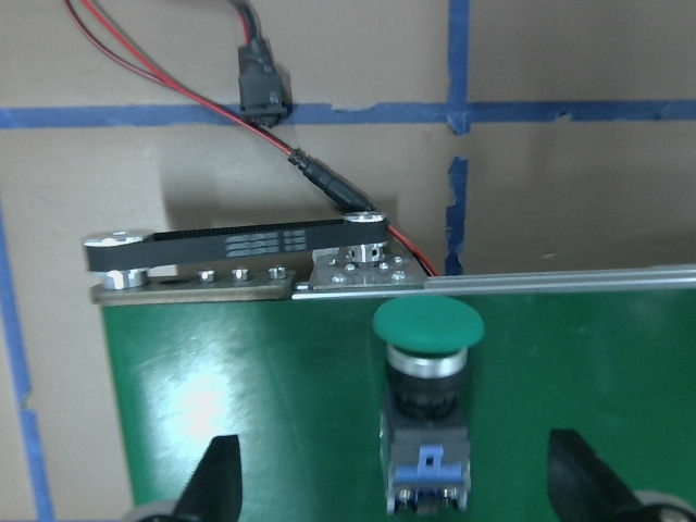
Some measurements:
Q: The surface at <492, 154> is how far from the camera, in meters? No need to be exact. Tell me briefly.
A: Seen from the camera, the surface at <492, 154> lies at a depth of 0.26 m.
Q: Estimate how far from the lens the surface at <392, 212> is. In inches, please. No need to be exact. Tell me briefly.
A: The surface at <392, 212> sits 10 in from the camera.
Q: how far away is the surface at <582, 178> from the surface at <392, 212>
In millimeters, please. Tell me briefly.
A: The Euclidean distance from the surface at <392, 212> to the surface at <582, 178> measures 100 mm.
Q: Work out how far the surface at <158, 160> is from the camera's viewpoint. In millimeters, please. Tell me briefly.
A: Seen from the camera, the surface at <158, 160> lies at a depth of 257 mm.
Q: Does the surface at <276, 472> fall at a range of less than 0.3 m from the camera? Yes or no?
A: yes
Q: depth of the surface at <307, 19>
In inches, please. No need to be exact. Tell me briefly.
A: The camera is separated from the surface at <307, 19> by 10 in.
